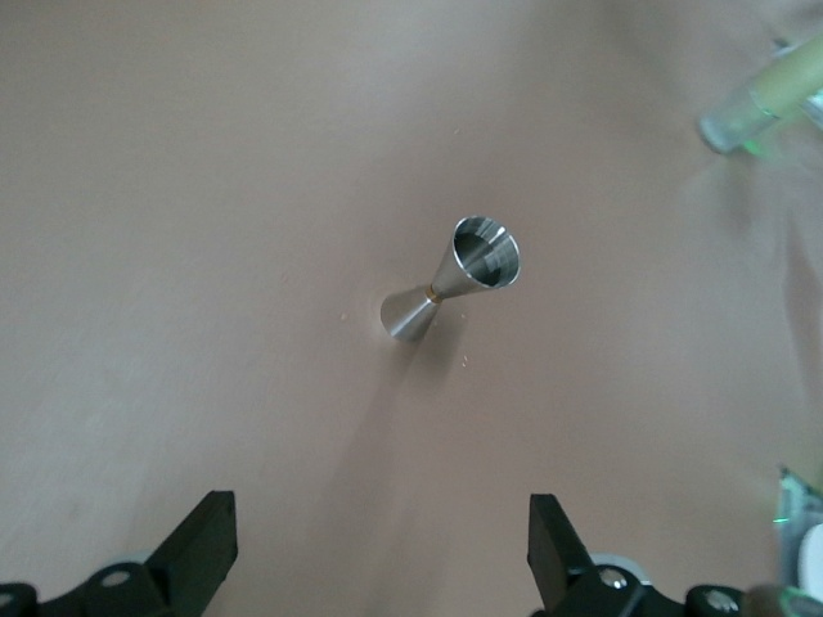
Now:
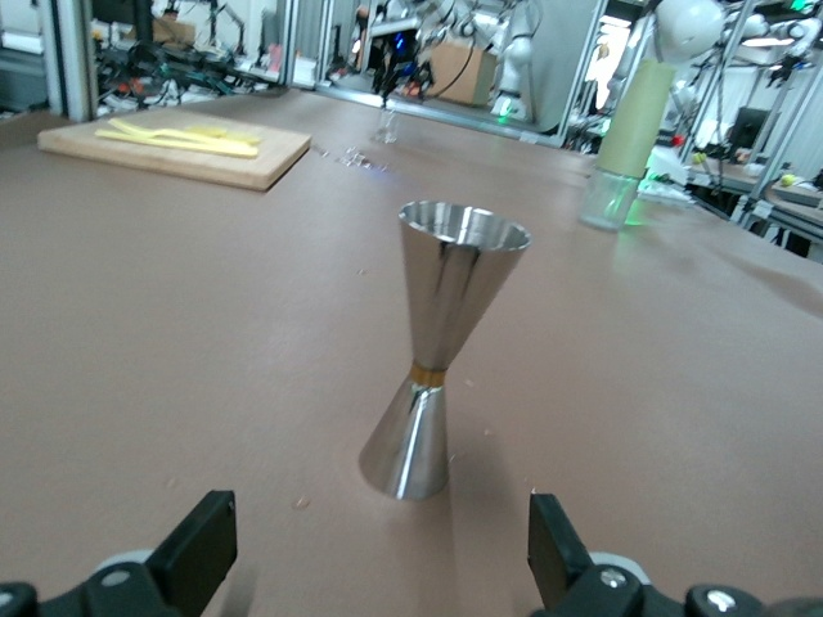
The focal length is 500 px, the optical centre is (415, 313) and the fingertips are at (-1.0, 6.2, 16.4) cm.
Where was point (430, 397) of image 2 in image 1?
[430, 305]
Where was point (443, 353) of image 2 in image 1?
[448, 292]
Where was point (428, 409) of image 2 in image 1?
[426, 309]
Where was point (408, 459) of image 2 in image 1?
[405, 321]
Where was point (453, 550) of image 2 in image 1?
[404, 375]
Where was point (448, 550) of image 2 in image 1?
[401, 377]
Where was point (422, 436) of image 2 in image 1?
[417, 318]
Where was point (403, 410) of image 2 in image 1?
[413, 300]
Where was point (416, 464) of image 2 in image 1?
[407, 327]
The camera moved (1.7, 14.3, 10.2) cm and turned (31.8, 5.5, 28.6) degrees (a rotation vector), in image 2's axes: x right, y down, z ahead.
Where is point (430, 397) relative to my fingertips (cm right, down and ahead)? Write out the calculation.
Same point in image 1: (430, 305)
Lens distortion: small
Corrected for the turn = (430, 305) rotated by (-31.8, -5.5, -28.6) degrees = (452, 604)
Disparity in y = 604 - 397 = 207 px
Pixels from centre = 604 - 313 = 291 px
Depth = (focal length * move down - pixels from centre * move ahead) / disparity = (500 * 14.3 - 291 * 10.2) / 207 = (7150 - 2968.2) / 207 = 4181.8 / 207 = 20.2 cm
Right of the camera = (x - centre x) * depth / focal length = (430 - 415) * 20.2 / 500 = 0.6 cm
Down from the camera = (y - centre y) * depth / focal length = (397 - 313) * 20.2 / 500 = 3.4 cm
Offset = (right, down, depth) - fingertips = (0.6, 3.4, 20.2) - (-1.0, 6.2, 16.4) = (1.6, -2.8, 3.8) cm
Would closing now pinch that exact spot? no
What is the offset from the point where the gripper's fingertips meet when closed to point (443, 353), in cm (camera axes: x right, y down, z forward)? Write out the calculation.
Same point in image 1: (448, 292)
Lens distortion: small
Corrected for the turn = (448, 292) rotated by (-31.8, -5.5, -28.6) degrees = (462, 578)
Disparity in y = 578 - 353 = 225 px
Pixels from centre = 578 - 313 = 265 px
Depth = (focal length * move down - pixels from centre * move ahead) / disparity = (500 * 14.3 - 265 * 10.2) / 225 = (7150 - 2703) / 225 = 4447 / 225 = 19.8 cm
Right of the camera = (x - centre x) * depth / focal length = (443 - 415) * 19.8 / 500 = 1.1 cm
Down from the camera = (y - centre y) * depth / focal length = (353 - 313) * 19.8 / 500 = 1.6 cm
Offset = (right, down, depth) - fingertips = (1.1, 1.6, 19.8) - (-1.0, 6.2, 16.4) = (2.1, -4.6, 3.4) cm
Would closing now pinch that exact spot? no
